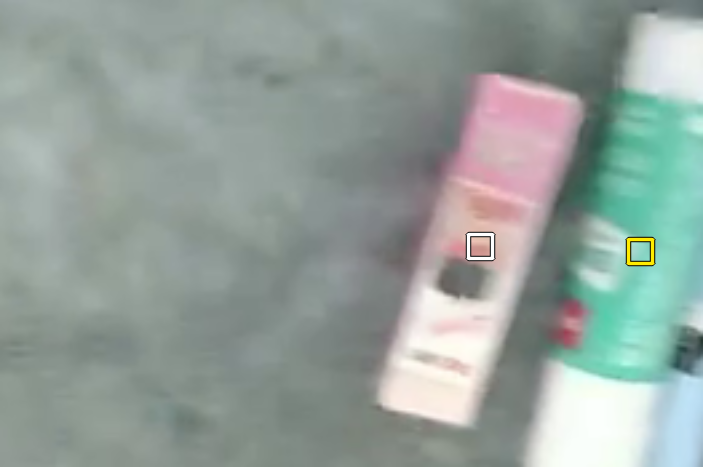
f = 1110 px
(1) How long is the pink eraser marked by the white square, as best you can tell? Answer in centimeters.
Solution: 6
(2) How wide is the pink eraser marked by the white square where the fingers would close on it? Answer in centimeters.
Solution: 2
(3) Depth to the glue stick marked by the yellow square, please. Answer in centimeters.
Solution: 19
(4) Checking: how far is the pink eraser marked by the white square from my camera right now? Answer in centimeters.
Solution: 19
